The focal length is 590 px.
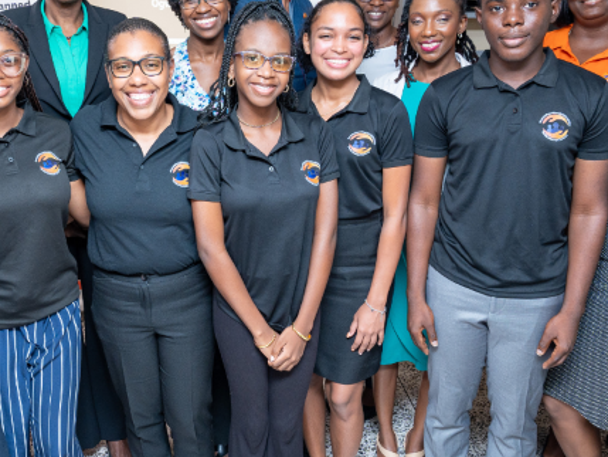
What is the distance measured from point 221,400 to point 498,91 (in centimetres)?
156

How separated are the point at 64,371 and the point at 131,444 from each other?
0.40m

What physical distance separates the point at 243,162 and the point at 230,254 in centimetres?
28

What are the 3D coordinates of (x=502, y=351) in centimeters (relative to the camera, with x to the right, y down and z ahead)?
(61, 38, 199)

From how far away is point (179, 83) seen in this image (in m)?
2.07

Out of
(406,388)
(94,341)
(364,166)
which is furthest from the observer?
(406,388)

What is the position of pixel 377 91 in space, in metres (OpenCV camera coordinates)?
(0.23, -0.45, 1.93)

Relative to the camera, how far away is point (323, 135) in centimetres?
179

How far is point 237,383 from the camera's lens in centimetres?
183

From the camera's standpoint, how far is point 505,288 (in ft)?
6.31

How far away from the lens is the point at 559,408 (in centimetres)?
220

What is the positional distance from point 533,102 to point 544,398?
1.06 m

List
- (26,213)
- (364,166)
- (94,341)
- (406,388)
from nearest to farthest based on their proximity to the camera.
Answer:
(26,213)
(364,166)
(94,341)
(406,388)

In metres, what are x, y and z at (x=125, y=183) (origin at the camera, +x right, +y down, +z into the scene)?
(-0.53, -0.13, 1.68)

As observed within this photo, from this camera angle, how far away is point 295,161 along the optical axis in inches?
67.6

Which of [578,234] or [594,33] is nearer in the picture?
[578,234]

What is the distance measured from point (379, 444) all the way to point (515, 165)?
1311 mm

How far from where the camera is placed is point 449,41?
7.19 feet

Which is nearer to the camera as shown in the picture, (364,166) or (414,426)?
(364,166)

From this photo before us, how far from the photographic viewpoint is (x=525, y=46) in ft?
5.83

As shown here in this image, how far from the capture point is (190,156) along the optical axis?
5.56 ft

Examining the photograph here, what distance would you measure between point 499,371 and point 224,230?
3.27 ft

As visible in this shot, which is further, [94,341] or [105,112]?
[94,341]
